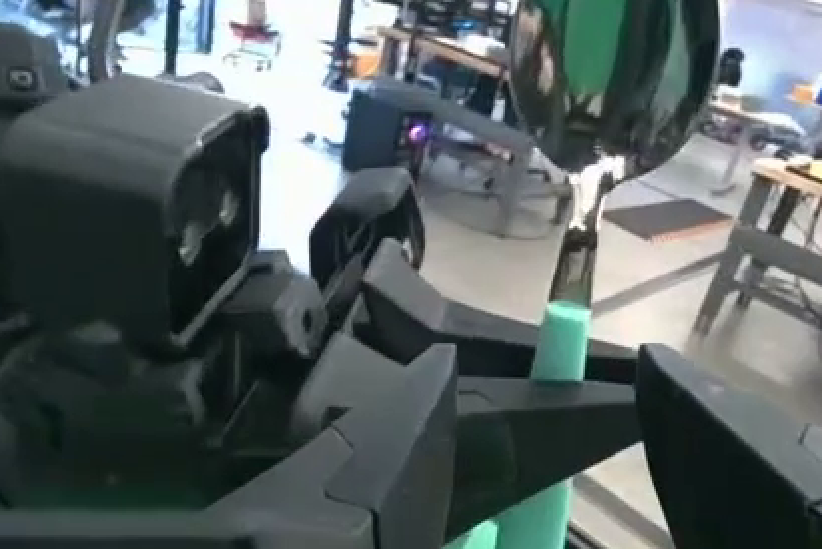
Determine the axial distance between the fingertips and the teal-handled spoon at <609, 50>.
1.5in forward.
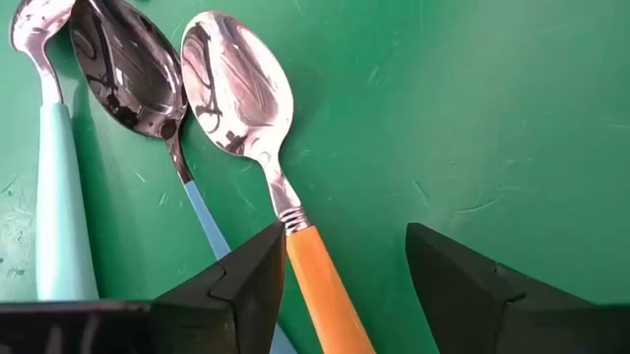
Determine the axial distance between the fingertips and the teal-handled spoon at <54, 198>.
1.1in forward.
